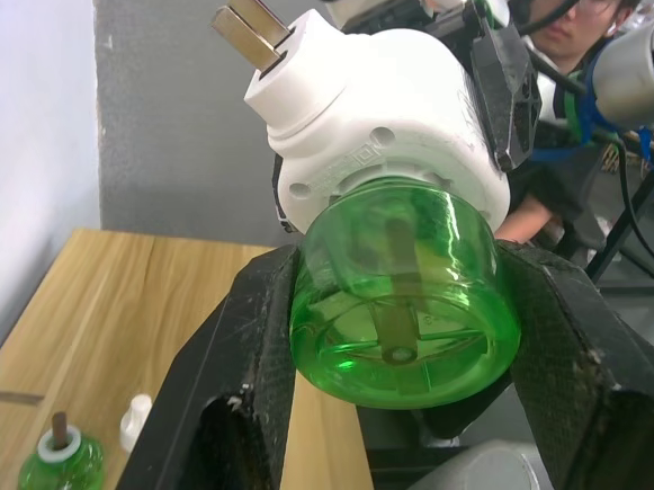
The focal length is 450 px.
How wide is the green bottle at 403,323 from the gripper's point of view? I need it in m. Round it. ~0.04 m
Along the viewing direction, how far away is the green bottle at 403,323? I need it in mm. ~78 mm
